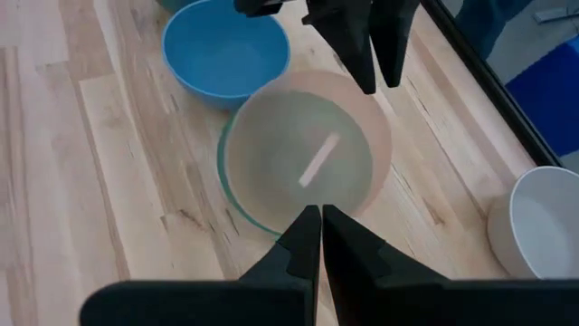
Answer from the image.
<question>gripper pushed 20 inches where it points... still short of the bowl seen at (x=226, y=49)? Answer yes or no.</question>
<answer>no</answer>
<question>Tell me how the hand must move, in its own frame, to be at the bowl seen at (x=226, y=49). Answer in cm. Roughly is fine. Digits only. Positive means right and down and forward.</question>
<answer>(-10, -6, 35)</answer>
